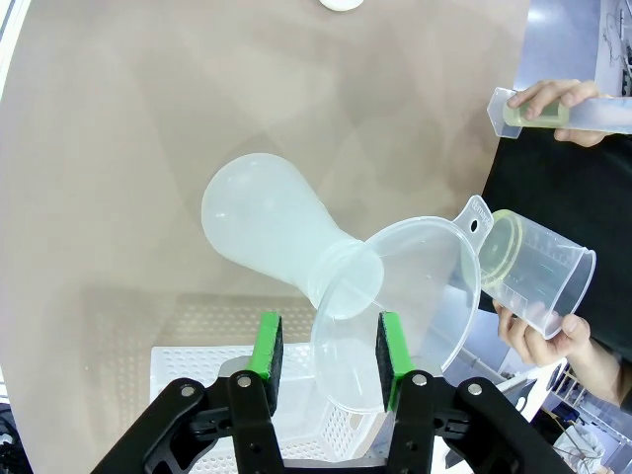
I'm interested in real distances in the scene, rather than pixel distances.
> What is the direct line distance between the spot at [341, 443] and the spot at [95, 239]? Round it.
Around 43 centimeters
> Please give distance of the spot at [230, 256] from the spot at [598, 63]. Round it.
Around 378 centimeters
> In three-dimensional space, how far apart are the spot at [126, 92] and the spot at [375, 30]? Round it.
Around 25 centimeters
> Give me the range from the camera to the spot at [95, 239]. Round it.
Around 27 centimeters
